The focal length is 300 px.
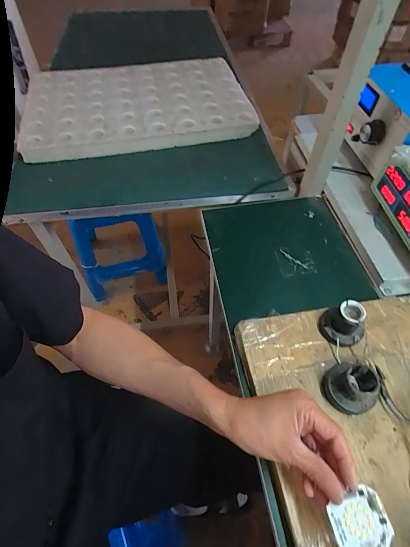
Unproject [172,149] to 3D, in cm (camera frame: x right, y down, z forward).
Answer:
(-7.6, -28.5, 69.6)

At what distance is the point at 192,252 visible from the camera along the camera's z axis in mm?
1657

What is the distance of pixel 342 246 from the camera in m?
0.540

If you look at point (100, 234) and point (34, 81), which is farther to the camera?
point (100, 234)

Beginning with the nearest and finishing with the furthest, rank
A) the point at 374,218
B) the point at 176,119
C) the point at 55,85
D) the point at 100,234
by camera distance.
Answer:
the point at 374,218, the point at 176,119, the point at 55,85, the point at 100,234

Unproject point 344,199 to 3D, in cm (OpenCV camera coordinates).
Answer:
(26.3, -14.0, 56.9)

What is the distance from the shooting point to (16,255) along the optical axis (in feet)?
1.116

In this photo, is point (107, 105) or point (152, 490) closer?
point (152, 490)

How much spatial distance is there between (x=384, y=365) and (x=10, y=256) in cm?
47.6

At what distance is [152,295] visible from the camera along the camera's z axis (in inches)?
53.46

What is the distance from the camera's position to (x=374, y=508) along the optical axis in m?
0.268

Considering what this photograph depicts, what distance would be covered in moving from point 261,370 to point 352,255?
0.271 metres

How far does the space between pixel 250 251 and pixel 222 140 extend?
1.088 ft

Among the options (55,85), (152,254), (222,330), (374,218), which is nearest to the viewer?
(374,218)

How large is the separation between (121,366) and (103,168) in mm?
470

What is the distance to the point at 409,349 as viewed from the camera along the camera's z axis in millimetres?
412

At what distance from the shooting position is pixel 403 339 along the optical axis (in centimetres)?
42.1

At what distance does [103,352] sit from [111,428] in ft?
0.475

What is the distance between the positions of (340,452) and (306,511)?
0.288 feet

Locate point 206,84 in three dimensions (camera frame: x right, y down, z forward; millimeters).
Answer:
(4, -527, 842)

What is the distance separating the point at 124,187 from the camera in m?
0.669

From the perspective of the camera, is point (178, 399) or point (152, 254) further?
point (152, 254)

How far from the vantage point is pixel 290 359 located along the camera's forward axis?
0.407m
